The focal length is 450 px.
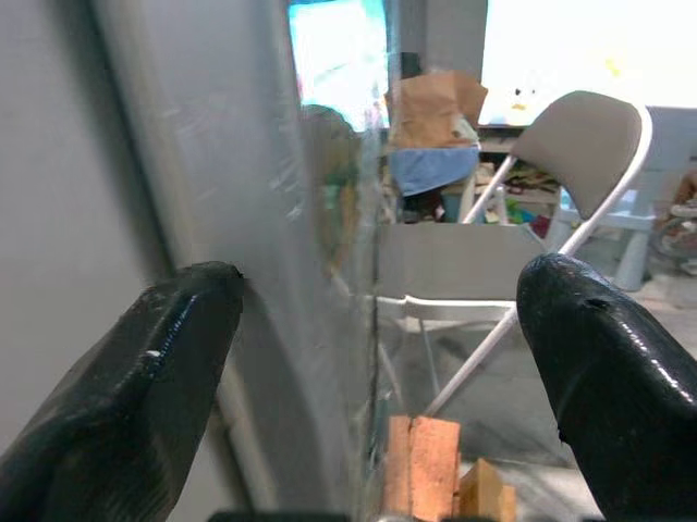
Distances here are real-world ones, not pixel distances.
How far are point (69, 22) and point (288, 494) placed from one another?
0.441ft

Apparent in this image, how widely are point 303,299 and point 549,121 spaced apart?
972 mm

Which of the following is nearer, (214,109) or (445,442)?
(214,109)

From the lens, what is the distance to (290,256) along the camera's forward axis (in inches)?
4.31

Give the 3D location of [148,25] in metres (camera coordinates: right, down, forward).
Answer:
(-0.038, -0.044, 0.082)

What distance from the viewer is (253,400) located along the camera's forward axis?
120 mm

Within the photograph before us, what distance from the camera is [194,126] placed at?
0.085 meters

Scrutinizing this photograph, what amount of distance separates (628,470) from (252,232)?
3.14 inches

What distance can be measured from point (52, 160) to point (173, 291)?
0.038 m

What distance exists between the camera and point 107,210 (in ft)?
0.301

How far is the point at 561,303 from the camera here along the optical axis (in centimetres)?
8.2

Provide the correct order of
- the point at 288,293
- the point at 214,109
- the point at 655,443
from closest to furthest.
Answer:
the point at 655,443 < the point at 214,109 < the point at 288,293

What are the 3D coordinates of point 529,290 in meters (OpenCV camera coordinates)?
(0.039, 0.006, 0.097)

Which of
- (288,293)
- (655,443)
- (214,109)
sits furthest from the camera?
(288,293)

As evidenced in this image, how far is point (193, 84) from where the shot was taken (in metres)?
0.084

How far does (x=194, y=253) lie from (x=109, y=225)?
0.060 feet

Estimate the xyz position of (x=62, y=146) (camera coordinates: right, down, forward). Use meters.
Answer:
(-0.055, -0.023, 0.084)

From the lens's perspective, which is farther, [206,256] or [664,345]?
[206,256]

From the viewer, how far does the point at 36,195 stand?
87mm

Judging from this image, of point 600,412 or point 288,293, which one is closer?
point 600,412

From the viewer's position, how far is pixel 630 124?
763 mm

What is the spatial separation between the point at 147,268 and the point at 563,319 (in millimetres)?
87

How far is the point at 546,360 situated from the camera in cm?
8.7
